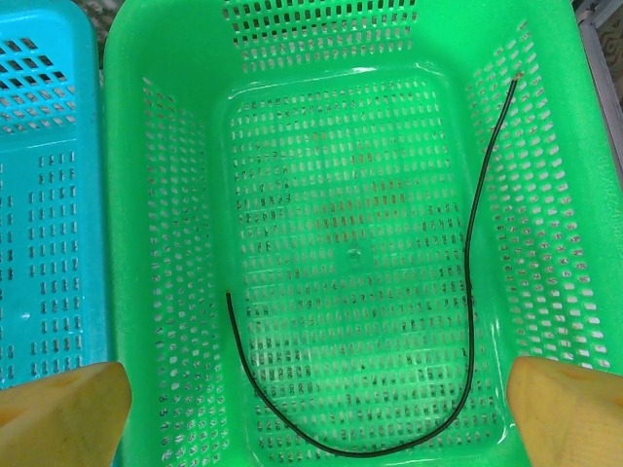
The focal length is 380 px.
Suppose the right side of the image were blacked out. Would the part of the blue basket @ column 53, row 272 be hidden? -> no
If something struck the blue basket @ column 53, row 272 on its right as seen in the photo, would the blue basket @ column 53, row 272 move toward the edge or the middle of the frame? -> the edge
